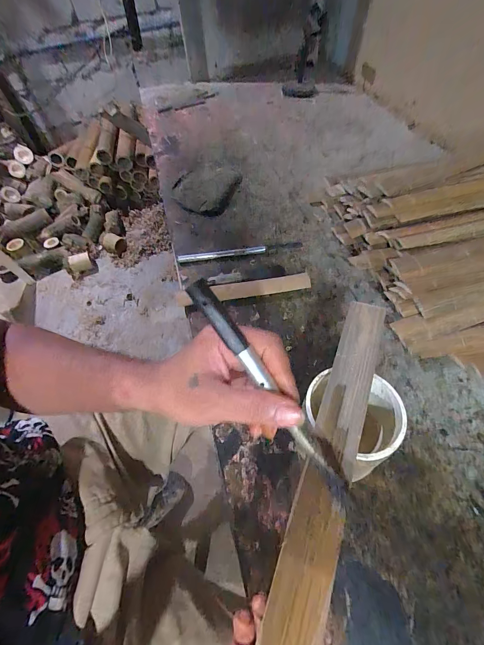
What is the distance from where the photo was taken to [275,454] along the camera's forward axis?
38.5 cm

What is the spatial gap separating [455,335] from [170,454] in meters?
0.507

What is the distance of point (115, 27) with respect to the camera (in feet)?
3.616

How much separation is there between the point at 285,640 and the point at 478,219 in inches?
24.10

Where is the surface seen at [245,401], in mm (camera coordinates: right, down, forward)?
(2, 53, 203)

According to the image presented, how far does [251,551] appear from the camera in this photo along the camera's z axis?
0.329m

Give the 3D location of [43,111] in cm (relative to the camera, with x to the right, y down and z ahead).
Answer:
(-104.5, -111.0, 157.9)

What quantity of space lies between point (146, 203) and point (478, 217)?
132.1 cm

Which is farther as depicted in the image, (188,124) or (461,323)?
(188,124)

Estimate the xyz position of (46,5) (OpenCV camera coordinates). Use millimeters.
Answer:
(-850, -1380, 1306)

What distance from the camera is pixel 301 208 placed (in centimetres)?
66.5

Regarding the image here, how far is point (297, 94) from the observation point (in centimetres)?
97.6

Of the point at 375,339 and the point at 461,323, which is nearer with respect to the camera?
the point at 375,339

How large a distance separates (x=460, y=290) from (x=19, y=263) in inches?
59.02

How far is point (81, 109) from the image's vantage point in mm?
1617

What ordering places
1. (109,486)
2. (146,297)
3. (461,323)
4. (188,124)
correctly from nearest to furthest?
(109,486) < (461,323) < (188,124) < (146,297)

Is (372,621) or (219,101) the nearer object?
(372,621)

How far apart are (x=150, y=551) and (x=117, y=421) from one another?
0.590 feet

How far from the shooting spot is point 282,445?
38.9 centimetres

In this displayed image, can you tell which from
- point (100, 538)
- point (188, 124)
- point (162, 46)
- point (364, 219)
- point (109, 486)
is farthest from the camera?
point (162, 46)

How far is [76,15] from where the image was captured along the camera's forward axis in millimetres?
1265

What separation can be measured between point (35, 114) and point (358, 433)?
212.3 cm

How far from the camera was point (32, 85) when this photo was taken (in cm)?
150.7
